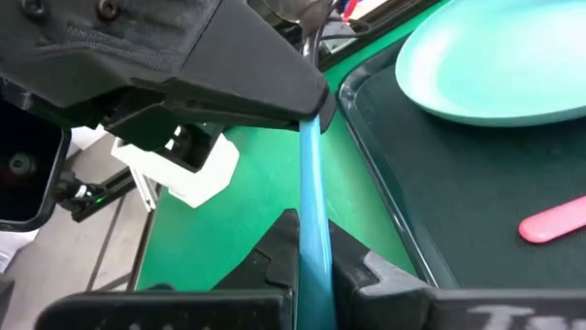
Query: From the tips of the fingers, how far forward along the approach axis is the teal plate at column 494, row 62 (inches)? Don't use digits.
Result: ten inches
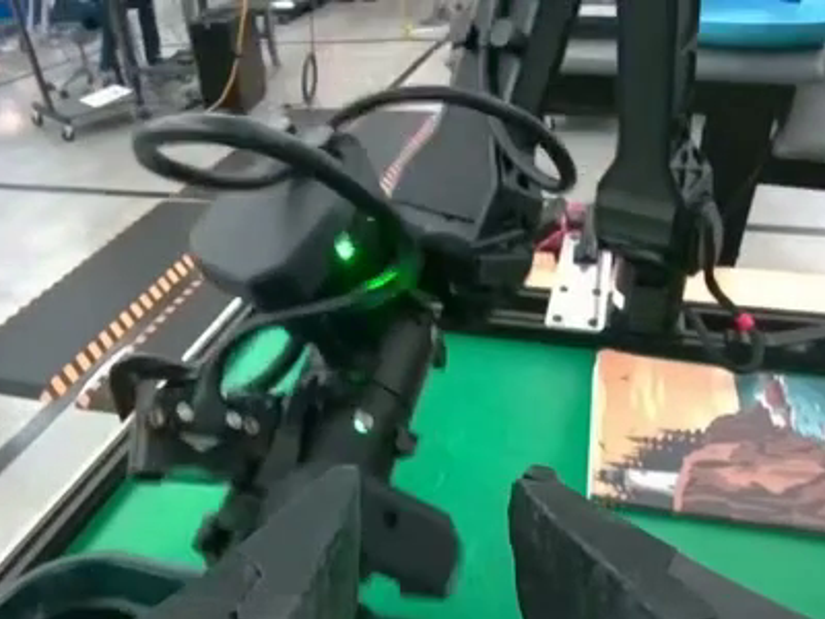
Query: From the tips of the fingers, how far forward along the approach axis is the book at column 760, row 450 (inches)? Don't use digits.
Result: thirteen inches
